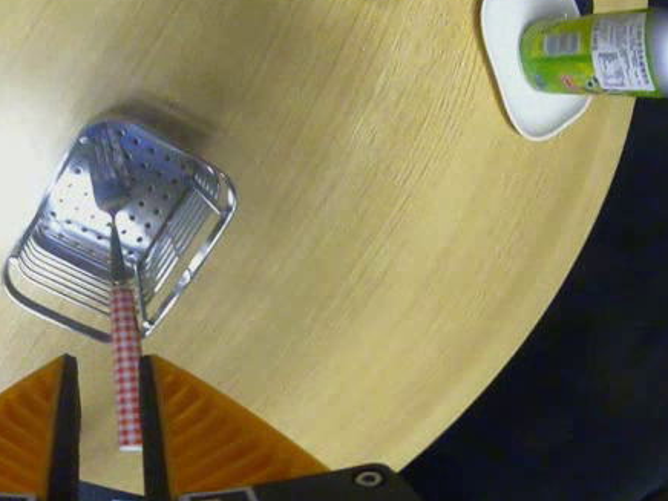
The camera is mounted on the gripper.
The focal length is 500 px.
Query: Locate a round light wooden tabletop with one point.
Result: (34, 28)
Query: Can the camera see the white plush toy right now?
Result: no
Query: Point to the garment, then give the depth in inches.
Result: I don't see any garment in this image.
